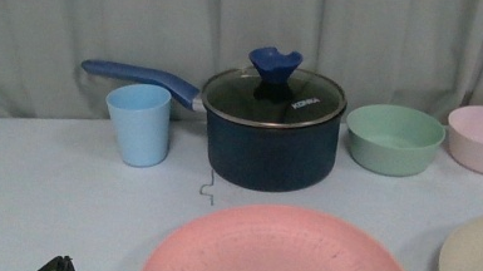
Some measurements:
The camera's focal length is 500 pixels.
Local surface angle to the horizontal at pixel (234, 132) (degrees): 84°
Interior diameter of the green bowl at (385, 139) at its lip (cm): 10.2 cm
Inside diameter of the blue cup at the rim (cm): 6.6 cm
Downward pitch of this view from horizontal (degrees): 29°
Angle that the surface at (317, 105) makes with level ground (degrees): 15°
